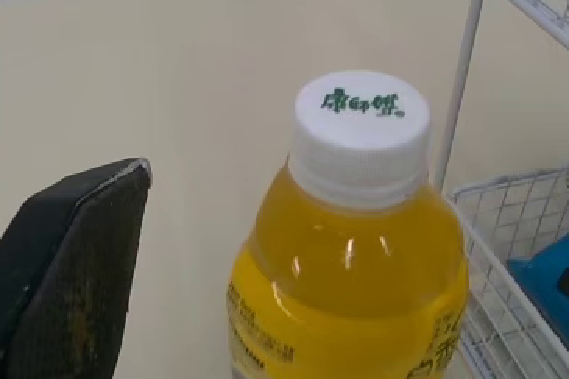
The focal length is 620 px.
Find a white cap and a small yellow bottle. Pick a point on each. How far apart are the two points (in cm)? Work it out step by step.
White cap: pixel (360, 134), depth ≈ 12.1 cm
Small yellow bottle: pixel (346, 293), depth ≈ 13.1 cm
Gap across the image ≈ 3.4 cm
Depth gap = 13.1 − 12.1 = 1.0 cm
Distance = √(gap across the image² + depth gap²) = √(3.4² + 1.0²) = 3.5 cm
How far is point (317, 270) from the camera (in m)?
0.132
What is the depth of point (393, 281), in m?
0.132
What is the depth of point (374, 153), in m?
0.119
